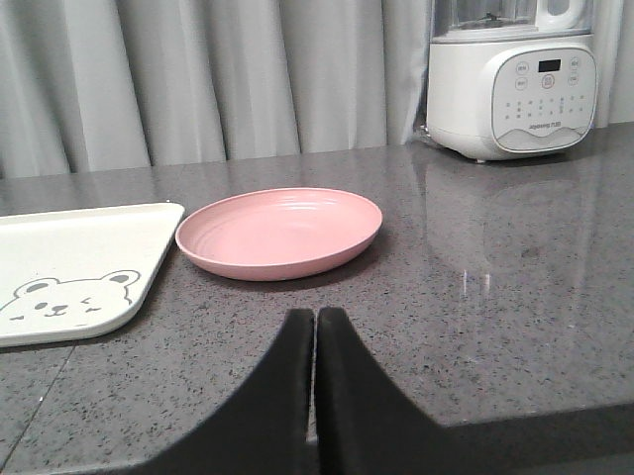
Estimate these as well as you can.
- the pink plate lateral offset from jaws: 3.0 centimetres left.
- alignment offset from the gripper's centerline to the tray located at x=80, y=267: 21.8 centimetres left, 13.3 centimetres down.
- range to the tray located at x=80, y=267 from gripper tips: 40.7 centimetres.
